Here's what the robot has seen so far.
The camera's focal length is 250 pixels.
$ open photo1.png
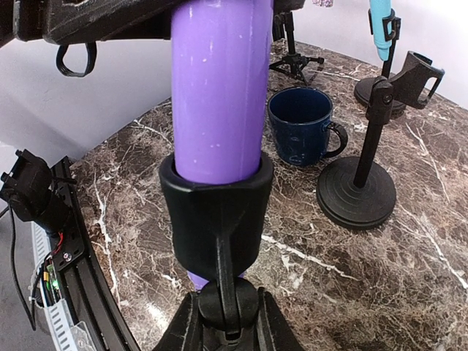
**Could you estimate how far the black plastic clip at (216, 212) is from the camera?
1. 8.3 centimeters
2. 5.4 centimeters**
1.

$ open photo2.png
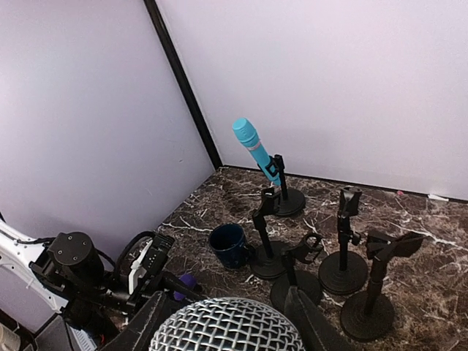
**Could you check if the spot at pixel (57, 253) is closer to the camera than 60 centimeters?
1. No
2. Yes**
2.

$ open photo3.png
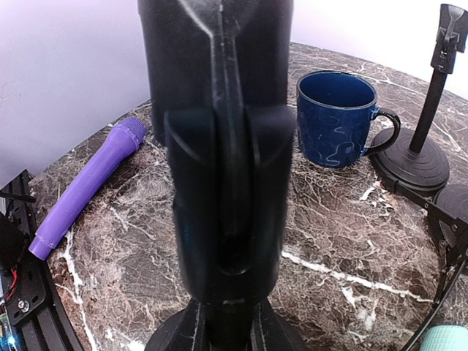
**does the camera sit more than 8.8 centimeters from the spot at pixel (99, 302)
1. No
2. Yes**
2.

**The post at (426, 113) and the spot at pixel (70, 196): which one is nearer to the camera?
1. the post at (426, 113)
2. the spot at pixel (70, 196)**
1.

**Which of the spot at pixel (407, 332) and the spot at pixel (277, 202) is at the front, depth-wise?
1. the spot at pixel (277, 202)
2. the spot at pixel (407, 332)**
1.

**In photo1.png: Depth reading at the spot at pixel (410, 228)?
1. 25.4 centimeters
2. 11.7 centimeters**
1.

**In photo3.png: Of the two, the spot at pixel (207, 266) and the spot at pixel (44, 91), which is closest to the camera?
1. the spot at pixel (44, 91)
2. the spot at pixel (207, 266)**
2.

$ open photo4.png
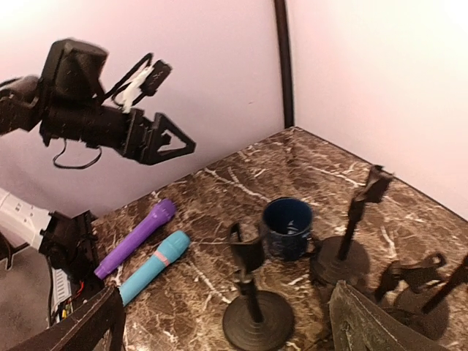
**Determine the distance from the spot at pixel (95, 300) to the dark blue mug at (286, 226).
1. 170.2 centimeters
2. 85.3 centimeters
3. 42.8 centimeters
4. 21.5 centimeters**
3.

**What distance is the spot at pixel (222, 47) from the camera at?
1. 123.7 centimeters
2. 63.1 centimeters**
2.

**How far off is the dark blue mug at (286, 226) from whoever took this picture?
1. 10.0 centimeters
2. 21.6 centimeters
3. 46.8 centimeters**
3.

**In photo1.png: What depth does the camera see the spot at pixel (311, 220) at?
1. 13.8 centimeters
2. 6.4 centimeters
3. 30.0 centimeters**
3.

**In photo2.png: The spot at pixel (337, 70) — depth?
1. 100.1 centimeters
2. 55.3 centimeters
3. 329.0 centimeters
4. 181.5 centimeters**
2.

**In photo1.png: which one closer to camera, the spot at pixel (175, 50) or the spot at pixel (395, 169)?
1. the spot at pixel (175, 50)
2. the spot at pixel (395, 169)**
1.

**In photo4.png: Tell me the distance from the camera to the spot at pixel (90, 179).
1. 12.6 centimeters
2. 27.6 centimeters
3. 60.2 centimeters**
3.

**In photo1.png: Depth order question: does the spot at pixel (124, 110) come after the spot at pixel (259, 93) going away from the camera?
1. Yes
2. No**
1.

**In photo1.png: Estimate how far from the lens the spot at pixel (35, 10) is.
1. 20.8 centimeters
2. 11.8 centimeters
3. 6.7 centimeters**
3.

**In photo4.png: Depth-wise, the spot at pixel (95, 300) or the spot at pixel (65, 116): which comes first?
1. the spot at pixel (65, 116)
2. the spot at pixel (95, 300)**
2.

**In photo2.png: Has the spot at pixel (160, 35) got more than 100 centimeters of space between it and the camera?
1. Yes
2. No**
2.

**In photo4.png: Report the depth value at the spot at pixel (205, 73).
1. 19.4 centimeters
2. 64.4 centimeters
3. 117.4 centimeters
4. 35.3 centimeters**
2.

